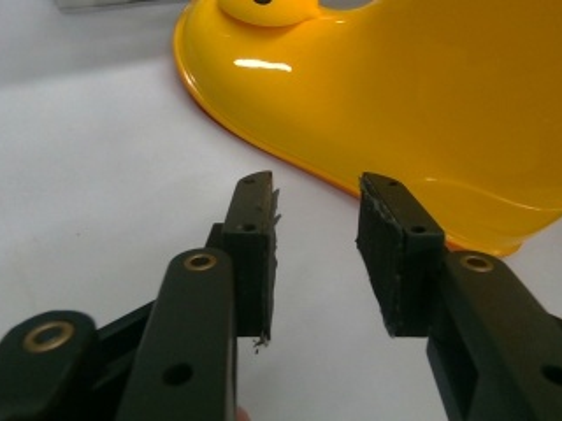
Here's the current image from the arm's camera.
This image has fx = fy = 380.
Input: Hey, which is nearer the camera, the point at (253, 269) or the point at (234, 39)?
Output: The point at (253, 269) is closer to the camera.
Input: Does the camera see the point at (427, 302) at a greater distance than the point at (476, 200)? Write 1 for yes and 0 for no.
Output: 0
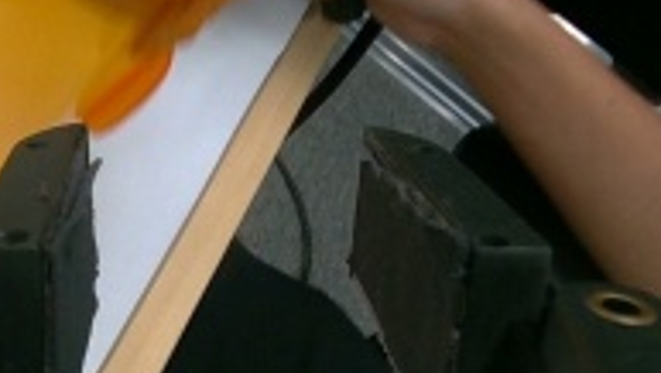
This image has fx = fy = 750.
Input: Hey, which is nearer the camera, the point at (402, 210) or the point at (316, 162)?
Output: The point at (402, 210) is closer to the camera.
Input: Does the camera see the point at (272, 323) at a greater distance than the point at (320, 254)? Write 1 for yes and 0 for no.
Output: 0
